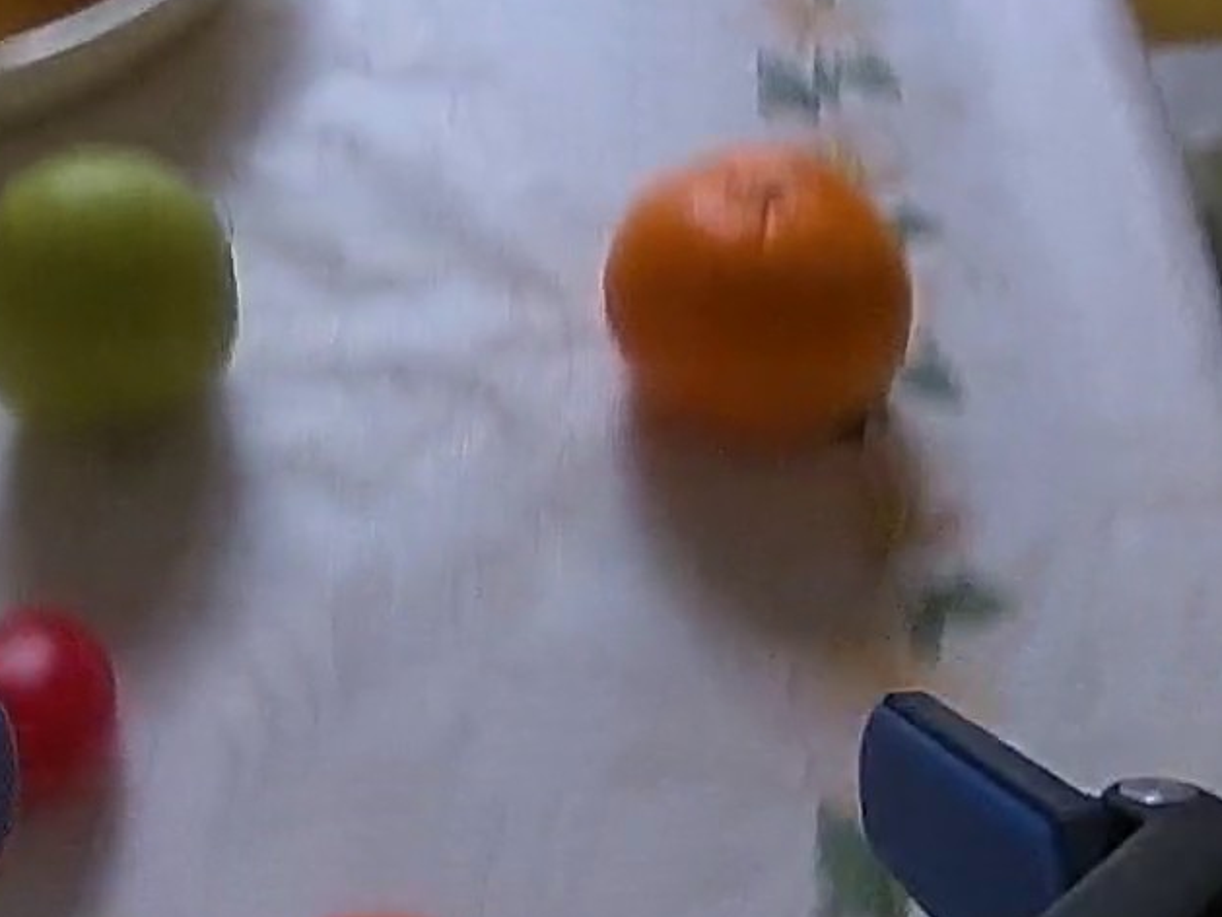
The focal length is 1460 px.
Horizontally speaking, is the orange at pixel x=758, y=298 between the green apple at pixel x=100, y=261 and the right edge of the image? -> yes
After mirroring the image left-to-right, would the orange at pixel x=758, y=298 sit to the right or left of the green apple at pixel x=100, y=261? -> left
